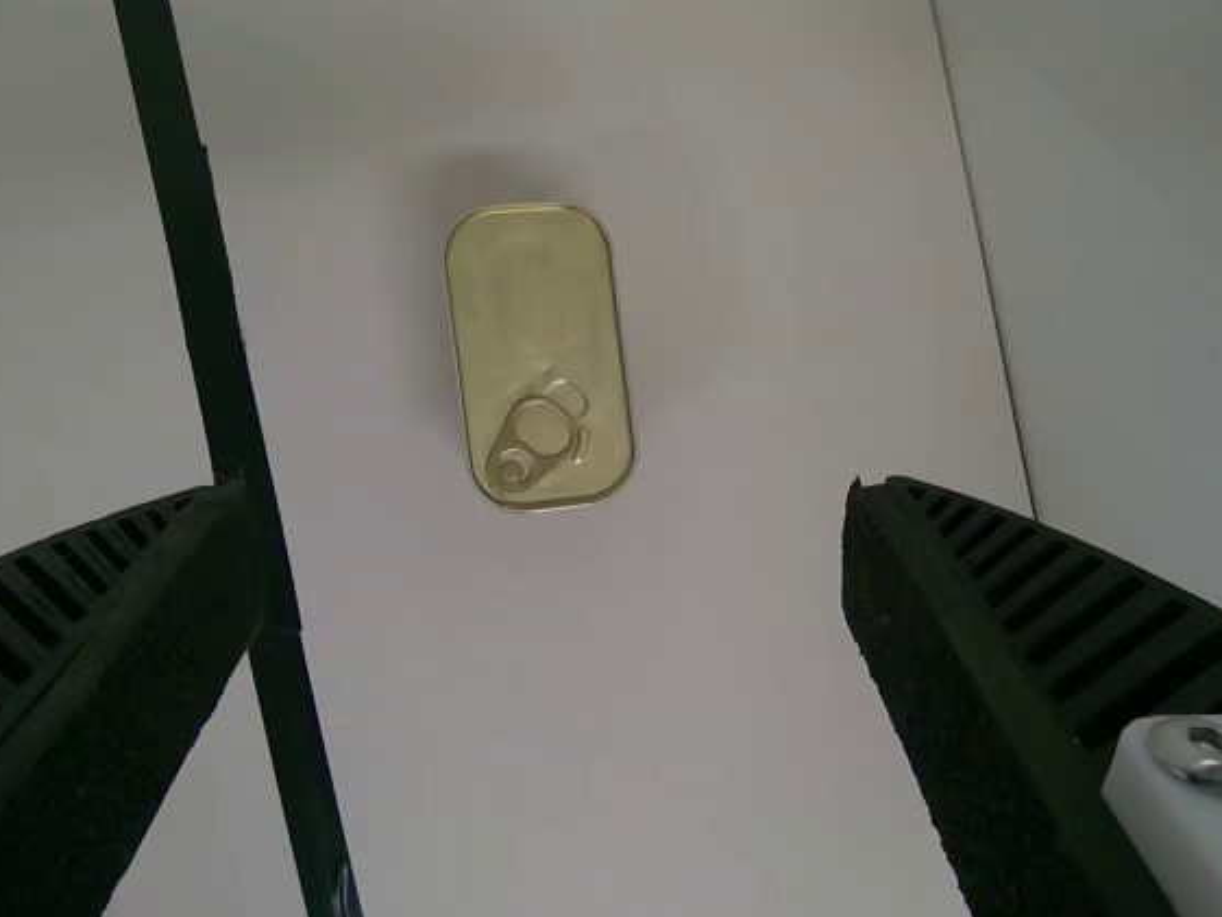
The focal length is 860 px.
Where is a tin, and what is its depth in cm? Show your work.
Position in the image: (536, 334)
Endpoints: (520, 203), (557, 507)
Size in the image = sqrt((557 - 520)^2 + (507 - 203)^2) = 306 px
True size: about 10.0 cm
Distance from the camera = focal length * true size / size in the image = 860 * 10.0 / 306 = 28.1 cm
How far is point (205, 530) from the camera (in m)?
0.099
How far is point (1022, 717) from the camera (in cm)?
7.1
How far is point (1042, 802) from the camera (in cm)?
6.3
